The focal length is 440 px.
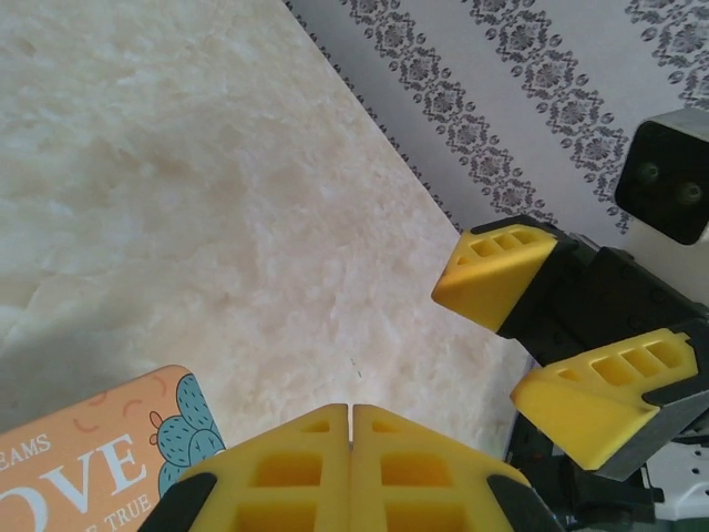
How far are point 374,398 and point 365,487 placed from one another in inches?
15.40

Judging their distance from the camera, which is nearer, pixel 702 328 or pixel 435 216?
pixel 702 328

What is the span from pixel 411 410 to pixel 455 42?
487mm

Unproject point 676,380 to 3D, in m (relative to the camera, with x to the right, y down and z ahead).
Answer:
(0.107, 0.036, 0.140)

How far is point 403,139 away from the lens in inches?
27.62

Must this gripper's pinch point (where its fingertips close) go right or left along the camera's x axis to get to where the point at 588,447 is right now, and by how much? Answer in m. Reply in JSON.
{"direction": "right", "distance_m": 0.079}

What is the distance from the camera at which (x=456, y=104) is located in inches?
25.09

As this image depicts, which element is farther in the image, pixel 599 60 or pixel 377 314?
pixel 599 60

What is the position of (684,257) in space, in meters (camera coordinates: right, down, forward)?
(0.140, -0.005, 0.180)

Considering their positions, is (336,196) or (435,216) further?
(435,216)

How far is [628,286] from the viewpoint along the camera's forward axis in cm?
18.9

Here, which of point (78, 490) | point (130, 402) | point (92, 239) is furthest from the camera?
point (92, 239)

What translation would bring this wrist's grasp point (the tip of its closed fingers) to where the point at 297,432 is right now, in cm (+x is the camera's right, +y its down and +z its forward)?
(-1.0, -0.5, -1.7)

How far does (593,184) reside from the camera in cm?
60.3

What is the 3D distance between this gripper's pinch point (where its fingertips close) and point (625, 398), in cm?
9.7

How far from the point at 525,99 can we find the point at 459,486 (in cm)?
63.2

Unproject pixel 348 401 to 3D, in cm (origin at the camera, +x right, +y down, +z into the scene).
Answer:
(0.1, 12.6, 41.5)

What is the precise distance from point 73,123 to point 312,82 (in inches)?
12.52

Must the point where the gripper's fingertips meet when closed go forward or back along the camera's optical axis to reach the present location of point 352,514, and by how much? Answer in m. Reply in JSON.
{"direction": "back", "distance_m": 0.039}

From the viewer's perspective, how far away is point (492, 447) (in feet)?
1.719

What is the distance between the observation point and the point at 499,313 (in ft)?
0.709

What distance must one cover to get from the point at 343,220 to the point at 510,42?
0.326m

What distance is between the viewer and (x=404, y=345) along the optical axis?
497 mm

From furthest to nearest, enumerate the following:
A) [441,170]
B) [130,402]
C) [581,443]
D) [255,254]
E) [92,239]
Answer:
1. [441,170]
2. [255,254]
3. [92,239]
4. [130,402]
5. [581,443]

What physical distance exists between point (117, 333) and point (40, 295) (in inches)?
2.14

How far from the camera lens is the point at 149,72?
0.415 m

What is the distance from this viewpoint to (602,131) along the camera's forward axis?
1.855ft
